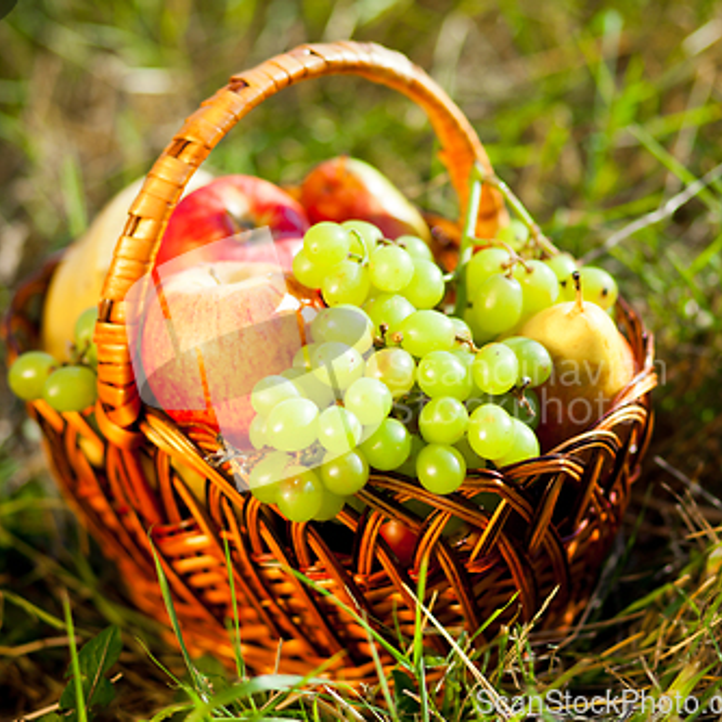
The real-world width of the red apple at (215, 341) is close to 7.3 centimetres.
The wicker basket at (341, 551) measures 25.4 centimetres across.
Of the basket handle and the fruit in basket at (87, 269), the one with the larger depth is the fruit in basket.
